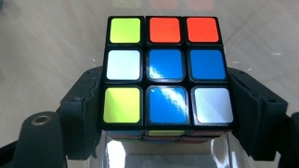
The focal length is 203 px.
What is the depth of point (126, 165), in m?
0.161
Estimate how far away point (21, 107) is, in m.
0.176
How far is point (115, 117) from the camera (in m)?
0.083
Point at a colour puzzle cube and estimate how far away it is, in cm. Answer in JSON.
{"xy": [165, 70], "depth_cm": 9.1}
